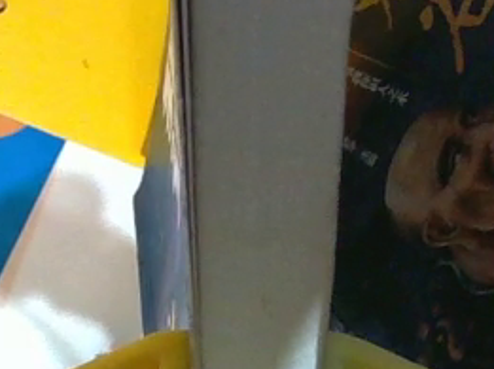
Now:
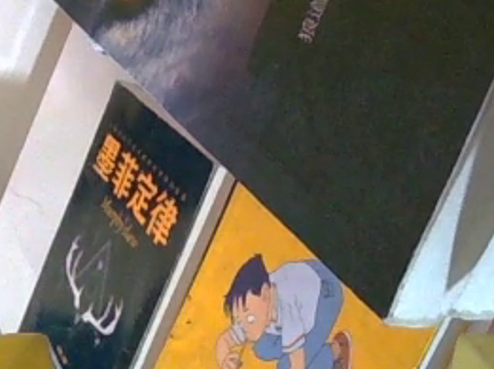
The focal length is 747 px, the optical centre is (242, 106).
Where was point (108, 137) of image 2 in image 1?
hidden
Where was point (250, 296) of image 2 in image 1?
out of view
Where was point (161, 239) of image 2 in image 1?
out of view
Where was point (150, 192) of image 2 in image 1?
out of view
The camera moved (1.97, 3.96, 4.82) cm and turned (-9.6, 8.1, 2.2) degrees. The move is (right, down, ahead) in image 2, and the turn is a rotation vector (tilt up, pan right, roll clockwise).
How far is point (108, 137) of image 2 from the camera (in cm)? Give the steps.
Same point in image 1: hidden, so can't triangulate
Estimated depth ≈ 49.0 cm
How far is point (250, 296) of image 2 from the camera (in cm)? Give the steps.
Same point in image 1: out of view, so can't triangulate
Estimated depth ≈ 34.9 cm
